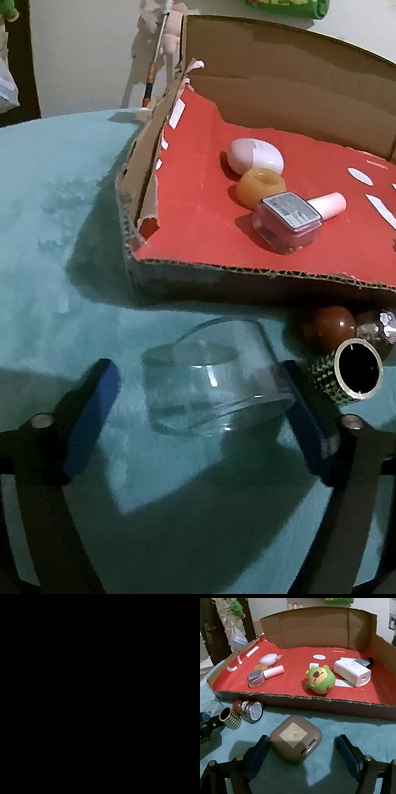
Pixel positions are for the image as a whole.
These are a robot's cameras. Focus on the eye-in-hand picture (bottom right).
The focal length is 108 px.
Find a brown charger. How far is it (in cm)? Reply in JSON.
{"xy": [296, 739], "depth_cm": 10.6}
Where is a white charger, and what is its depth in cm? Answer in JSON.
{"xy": [352, 670], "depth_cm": 15.8}
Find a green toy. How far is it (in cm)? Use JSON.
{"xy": [321, 681], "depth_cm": 14.1}
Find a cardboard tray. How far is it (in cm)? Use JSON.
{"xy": [338, 701], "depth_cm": 10.3}
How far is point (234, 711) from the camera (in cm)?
14.0
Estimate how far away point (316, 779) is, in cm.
9.1
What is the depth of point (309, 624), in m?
0.25
